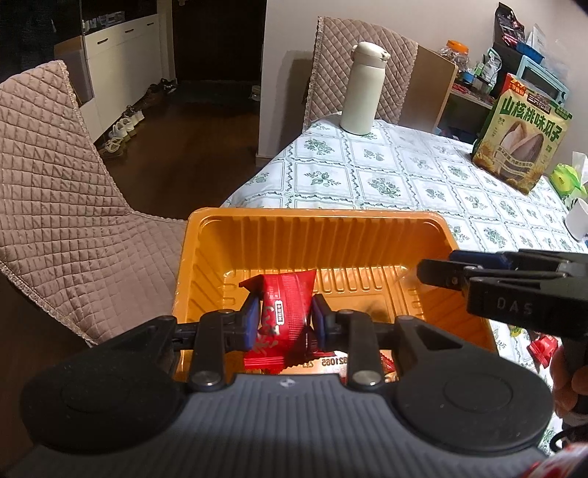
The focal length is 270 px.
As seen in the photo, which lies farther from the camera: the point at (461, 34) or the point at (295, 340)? point at (461, 34)
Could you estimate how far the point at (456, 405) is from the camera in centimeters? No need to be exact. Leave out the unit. 4
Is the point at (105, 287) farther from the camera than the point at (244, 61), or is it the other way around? point at (244, 61)
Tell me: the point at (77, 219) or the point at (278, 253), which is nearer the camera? point at (278, 253)
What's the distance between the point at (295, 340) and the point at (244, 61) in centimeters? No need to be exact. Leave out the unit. 291
